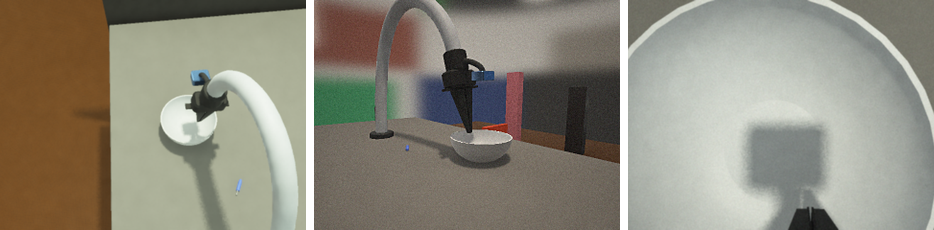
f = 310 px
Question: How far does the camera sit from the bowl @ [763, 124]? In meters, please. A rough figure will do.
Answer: 0.21

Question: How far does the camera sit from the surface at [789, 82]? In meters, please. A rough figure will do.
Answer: 0.20

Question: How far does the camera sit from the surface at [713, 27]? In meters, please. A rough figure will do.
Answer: 0.17

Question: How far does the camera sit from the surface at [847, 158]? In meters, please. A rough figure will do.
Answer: 0.20

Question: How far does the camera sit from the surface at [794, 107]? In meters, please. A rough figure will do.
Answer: 0.21

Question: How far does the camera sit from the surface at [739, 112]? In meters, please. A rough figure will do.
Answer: 0.21

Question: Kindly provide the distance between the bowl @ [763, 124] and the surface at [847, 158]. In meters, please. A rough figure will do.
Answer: 0.06

